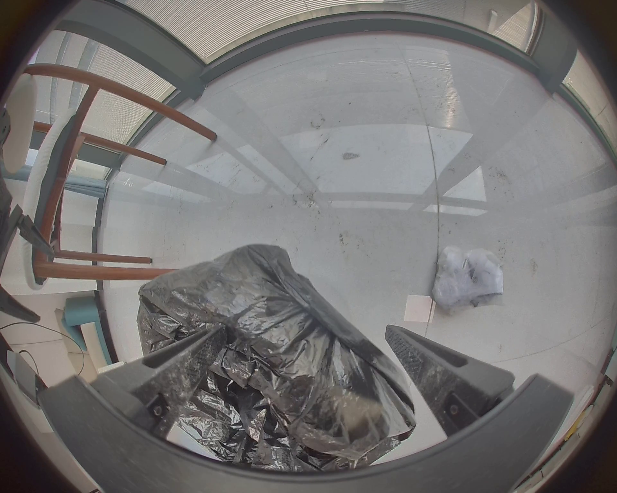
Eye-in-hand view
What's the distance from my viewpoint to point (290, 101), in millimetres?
342 millimetres
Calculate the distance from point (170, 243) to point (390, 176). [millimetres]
673 millimetres
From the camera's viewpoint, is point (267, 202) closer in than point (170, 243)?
yep
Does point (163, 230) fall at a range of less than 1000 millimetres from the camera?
yep
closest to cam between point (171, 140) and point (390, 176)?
point (390, 176)
